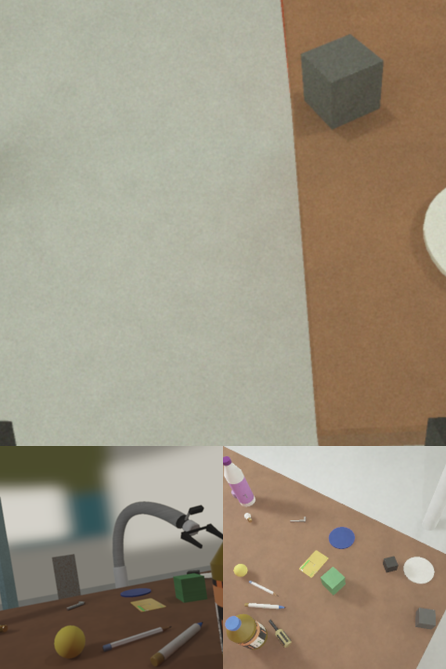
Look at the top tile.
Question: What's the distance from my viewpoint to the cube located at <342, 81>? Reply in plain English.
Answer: Relative to the camera, the cube located at <342, 81> sits at a depth of 31 cm.

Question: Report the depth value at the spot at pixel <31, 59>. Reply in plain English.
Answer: In this image, the depth of the spot at pixel <31, 59> is roughly 181 cm.

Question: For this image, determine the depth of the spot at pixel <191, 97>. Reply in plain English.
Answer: The camera is separated from the spot at pixel <191, 97> by 150 cm.

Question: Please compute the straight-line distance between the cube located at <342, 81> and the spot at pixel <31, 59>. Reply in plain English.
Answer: The 3D distance between the cube located at <342, 81> and the spot at pixel <31, 59> comes to 176 cm.

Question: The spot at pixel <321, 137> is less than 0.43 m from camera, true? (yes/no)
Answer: yes

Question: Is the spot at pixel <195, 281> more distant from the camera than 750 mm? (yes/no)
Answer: yes

